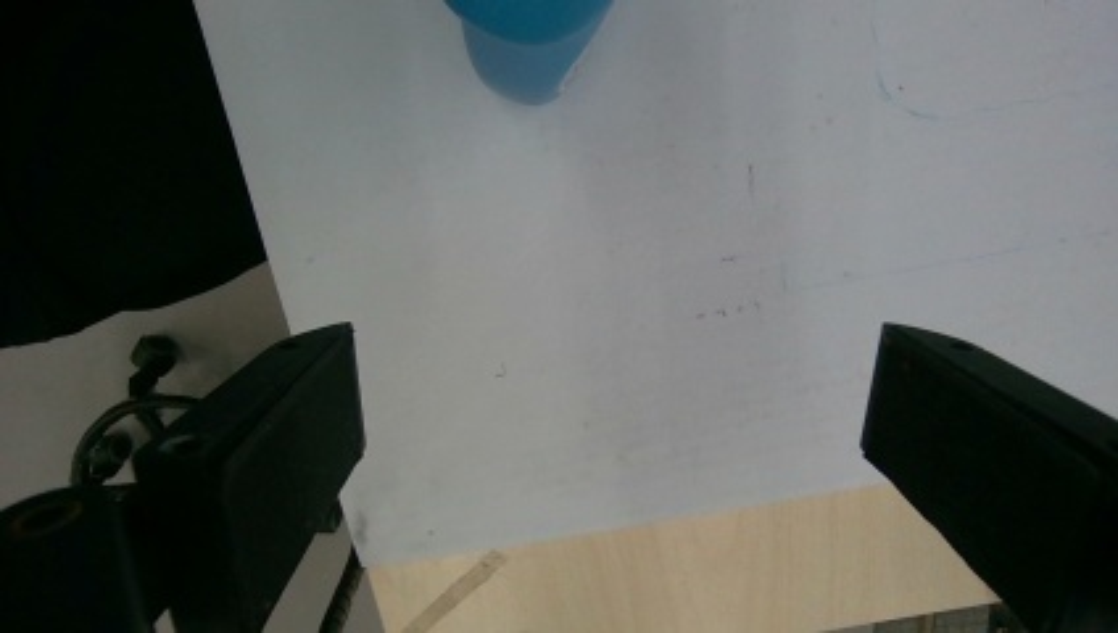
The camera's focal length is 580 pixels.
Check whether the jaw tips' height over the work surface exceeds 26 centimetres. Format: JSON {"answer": false}
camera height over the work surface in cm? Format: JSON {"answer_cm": 28.2}
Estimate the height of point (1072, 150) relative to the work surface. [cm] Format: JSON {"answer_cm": 0.0}
